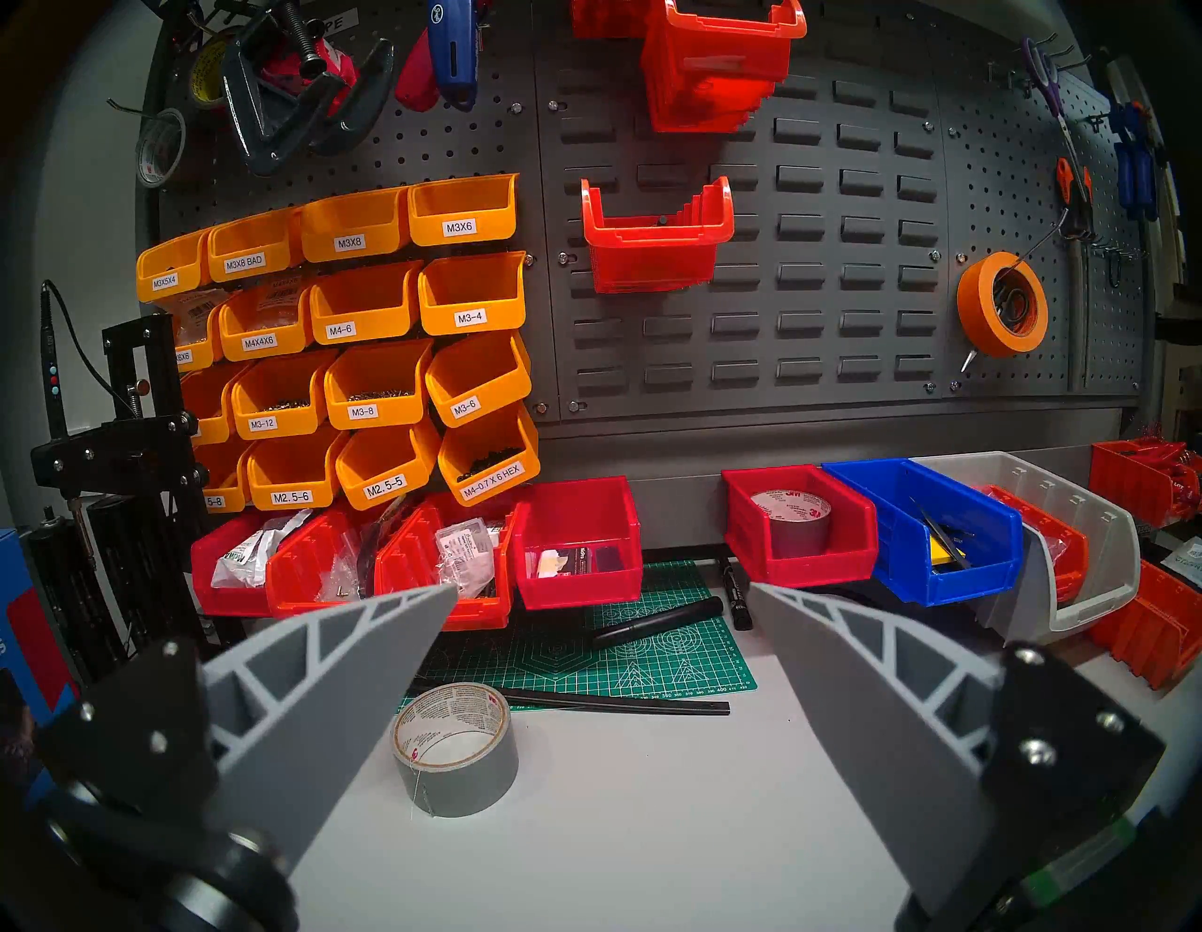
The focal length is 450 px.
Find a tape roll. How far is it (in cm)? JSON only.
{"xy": [452, 736], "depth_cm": 34.8}
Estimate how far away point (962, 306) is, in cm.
45.8
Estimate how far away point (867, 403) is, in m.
0.509
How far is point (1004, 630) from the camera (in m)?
0.364
